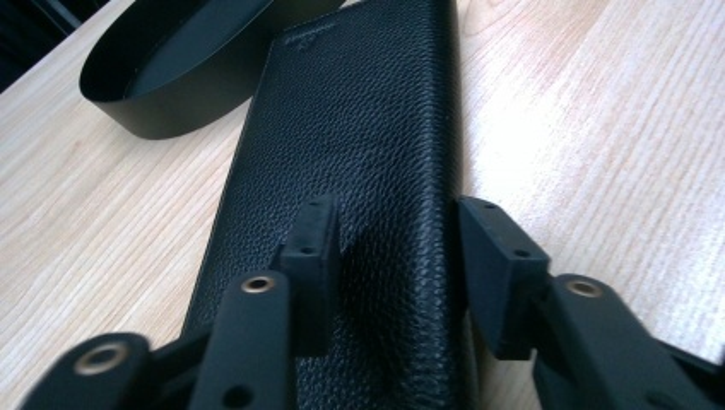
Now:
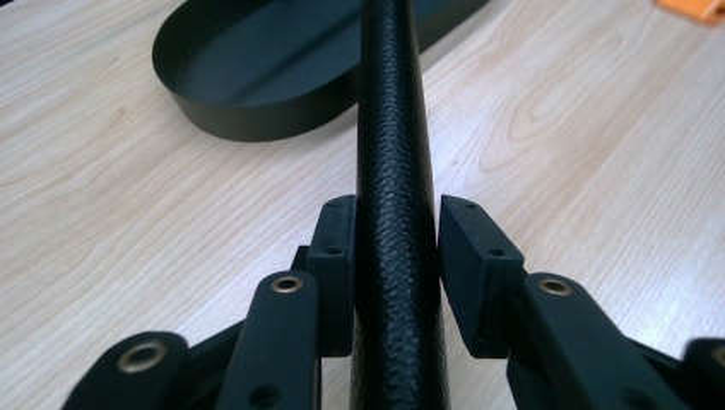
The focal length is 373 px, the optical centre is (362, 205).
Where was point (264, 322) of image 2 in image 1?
on the gripper
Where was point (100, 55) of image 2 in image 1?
[68, 102]
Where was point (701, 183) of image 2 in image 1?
out of view
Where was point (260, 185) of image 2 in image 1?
[189, 174]
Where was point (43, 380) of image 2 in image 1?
out of view
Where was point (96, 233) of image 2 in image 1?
[39, 265]
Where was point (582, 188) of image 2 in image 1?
[572, 58]
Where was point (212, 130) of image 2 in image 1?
[145, 133]
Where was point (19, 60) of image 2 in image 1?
[9, 128]
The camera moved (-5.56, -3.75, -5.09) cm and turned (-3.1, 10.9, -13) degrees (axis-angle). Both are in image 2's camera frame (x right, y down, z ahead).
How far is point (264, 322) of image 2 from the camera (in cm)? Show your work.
Same point in image 1: it moves with the camera, so can't triangulate
Estimated depth: about 6.2 cm
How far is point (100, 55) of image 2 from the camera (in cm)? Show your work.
Same point in image 1: (68, 102)
Lens distortion: small
With the camera's turn undone = (68, 102) rotated by (3.1, -10.9, 13) degrees = (-35, -30)
Parallax in x = -35 - 100 = -135 px
Pixels from centre = -35 - 362 = -397 px
Depth = (focal length * move right - pixels from centre * move ahead) / parallax = (373 * (-5.56) - (-397) * (-5.09)) / (-135) = (-2073.88 - 2020.73) / (-135) = -4094.61 / (-135) = 30.3 cm
